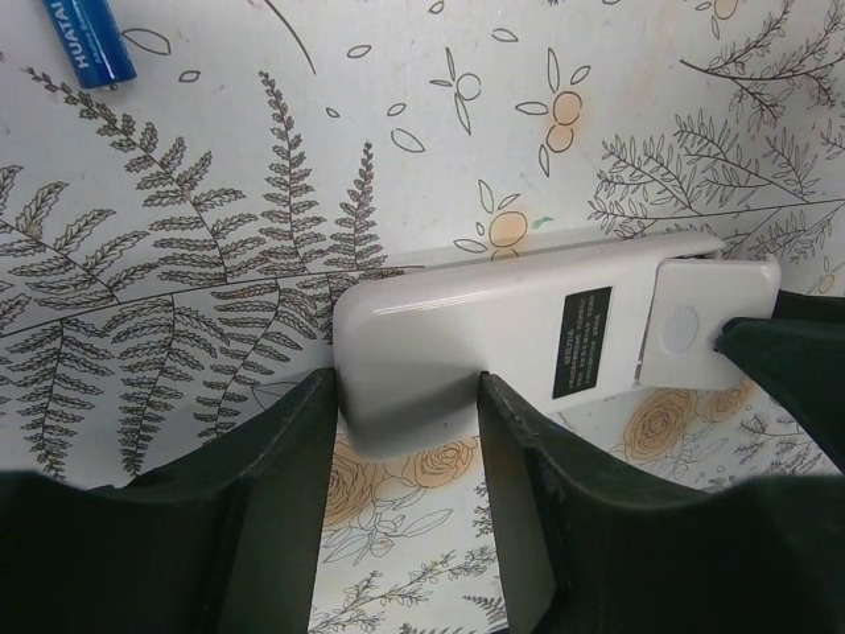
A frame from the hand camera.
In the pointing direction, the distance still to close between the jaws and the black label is 1.9 centimeters.
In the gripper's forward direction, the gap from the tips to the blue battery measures 1.6 centimeters.
